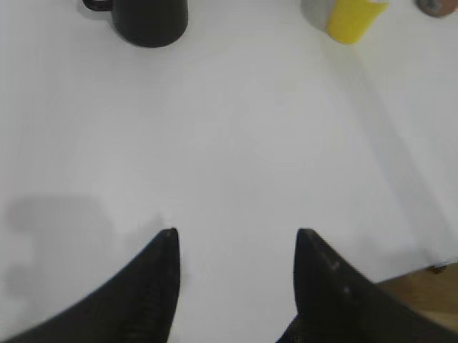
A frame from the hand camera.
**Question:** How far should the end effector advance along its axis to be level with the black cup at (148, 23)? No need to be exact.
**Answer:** 32 cm

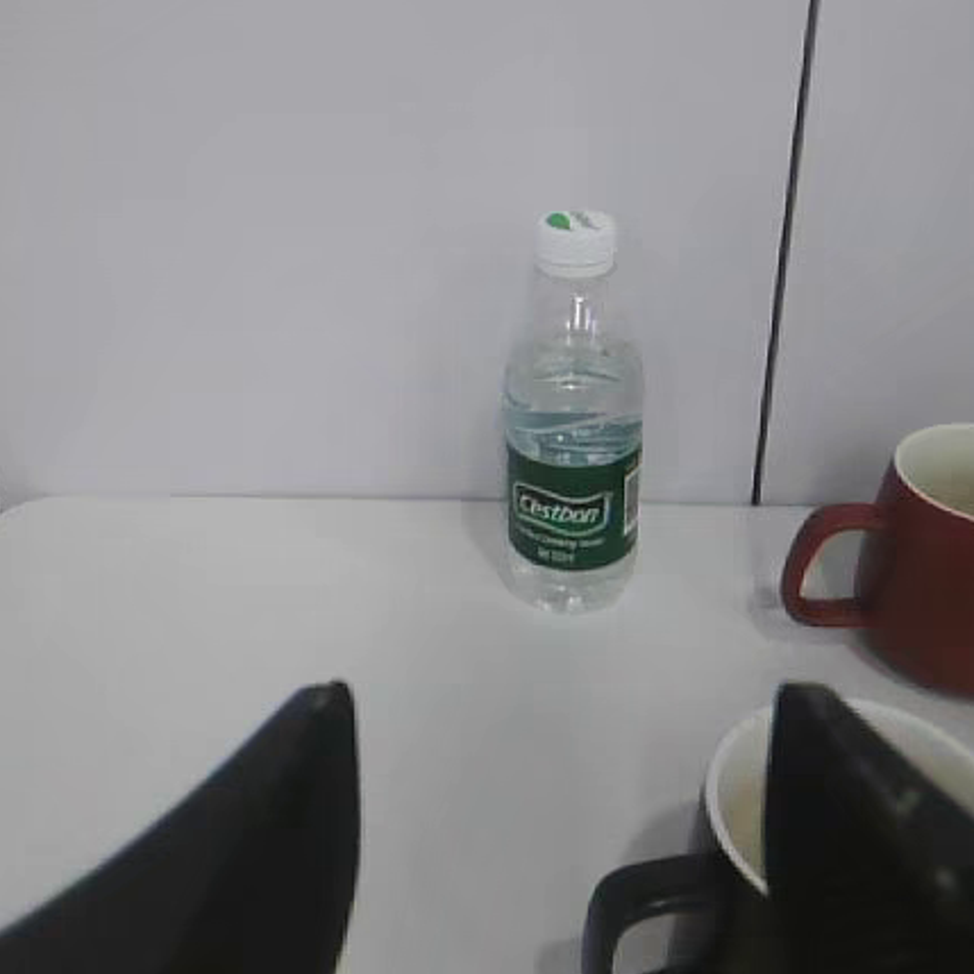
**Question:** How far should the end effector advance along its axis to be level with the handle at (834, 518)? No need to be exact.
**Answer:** 31 cm

